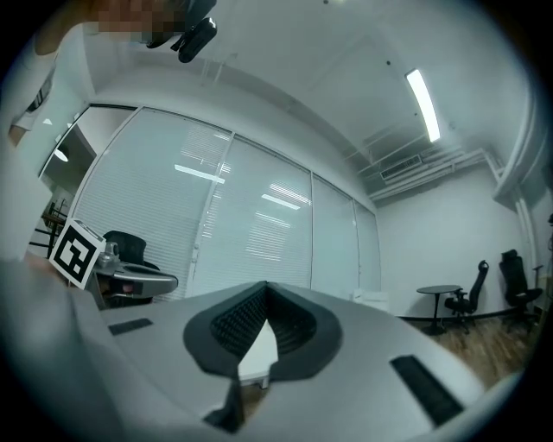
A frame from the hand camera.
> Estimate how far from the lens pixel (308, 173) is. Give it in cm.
~159.7 cm
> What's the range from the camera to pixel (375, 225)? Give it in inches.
~94.0 in
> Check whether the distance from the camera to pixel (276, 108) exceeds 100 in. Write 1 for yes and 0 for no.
0
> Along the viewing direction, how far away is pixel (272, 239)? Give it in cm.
~111.6 cm
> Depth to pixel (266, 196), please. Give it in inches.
~46.9 in
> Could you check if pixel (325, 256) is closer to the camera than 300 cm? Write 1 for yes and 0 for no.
1
